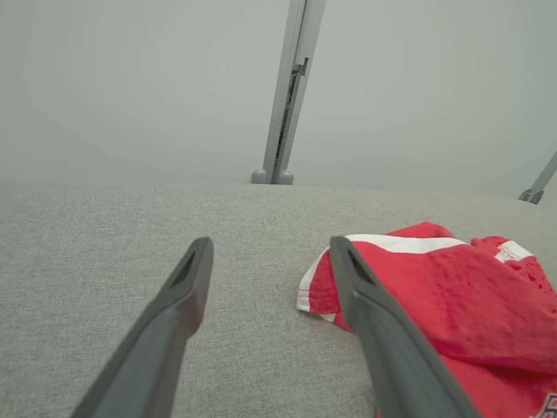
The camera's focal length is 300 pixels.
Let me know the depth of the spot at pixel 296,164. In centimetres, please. 76.1 cm
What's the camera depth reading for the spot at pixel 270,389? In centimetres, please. 17.3 cm
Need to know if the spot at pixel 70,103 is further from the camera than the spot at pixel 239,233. Yep
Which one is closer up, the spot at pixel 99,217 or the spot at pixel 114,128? The spot at pixel 99,217
